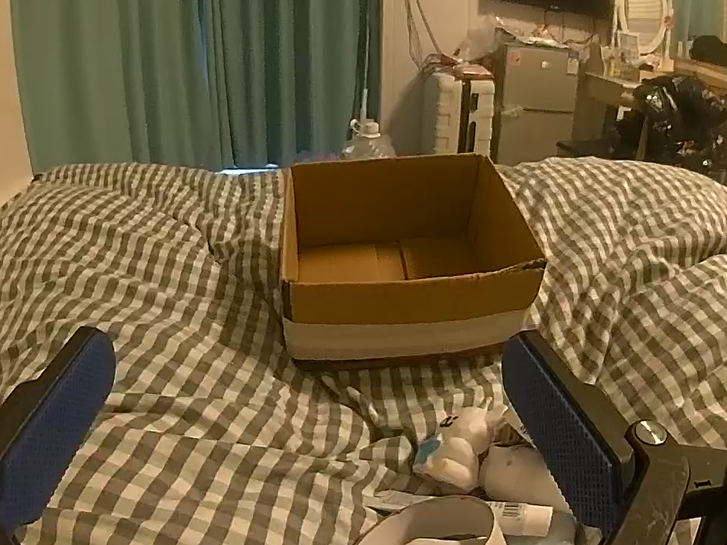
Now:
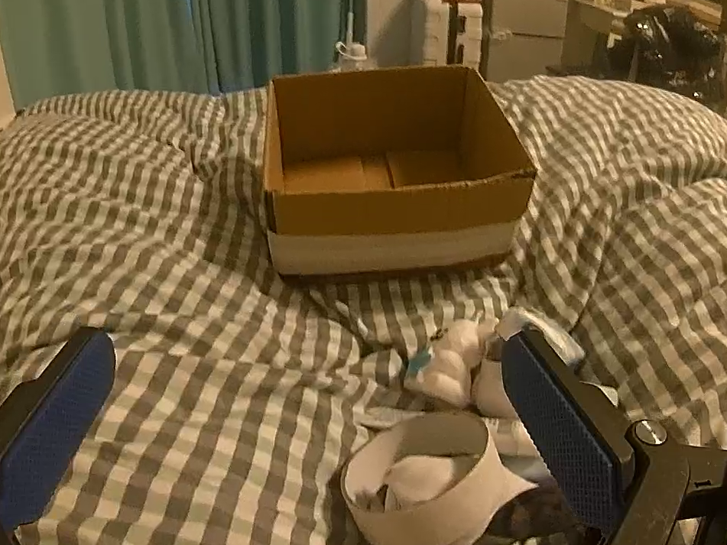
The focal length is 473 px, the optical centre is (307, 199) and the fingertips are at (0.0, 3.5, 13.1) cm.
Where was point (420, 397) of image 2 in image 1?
[428, 481]
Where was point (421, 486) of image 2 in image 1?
out of view
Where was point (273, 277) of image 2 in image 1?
[286, 362]
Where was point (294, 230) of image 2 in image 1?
[309, 318]
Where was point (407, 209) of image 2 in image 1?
[419, 299]
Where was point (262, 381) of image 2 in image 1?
[275, 466]
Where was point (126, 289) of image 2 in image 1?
[143, 370]
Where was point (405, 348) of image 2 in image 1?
[415, 434]
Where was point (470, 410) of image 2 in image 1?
[477, 493]
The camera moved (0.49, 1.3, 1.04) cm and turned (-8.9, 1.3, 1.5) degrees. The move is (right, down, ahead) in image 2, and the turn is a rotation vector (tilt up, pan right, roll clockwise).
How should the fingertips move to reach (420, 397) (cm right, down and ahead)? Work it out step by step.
Match in image 1: (428, 481)
Lens distortion: too large to triangulate
Depth by eye ≈ 28.9 cm
Right of the camera ≈ 7.5 cm
Down from the camera ≈ 13.2 cm
Offset = (right, down, depth) - fingertips = (7.5, 13.2, 28.9) - (0.0, 3.5, 13.1) = (7.5, 9.7, 15.8) cm
Would closing now pinch that exact spot? no
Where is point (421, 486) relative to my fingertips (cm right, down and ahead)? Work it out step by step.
Match in image 1: out of view, so can't triangulate
Depth by eye ≈ 18.1 cm
Right of the camera ≈ 5.2 cm
Down from the camera ≈ 13.1 cm
Offset = (right, down, depth) - fingertips = (5.2, 13.1, 18.1) - (0.0, 3.5, 13.1) = (5.2, 9.6, 5.0) cm
Would closing now pinch that exact spot? no
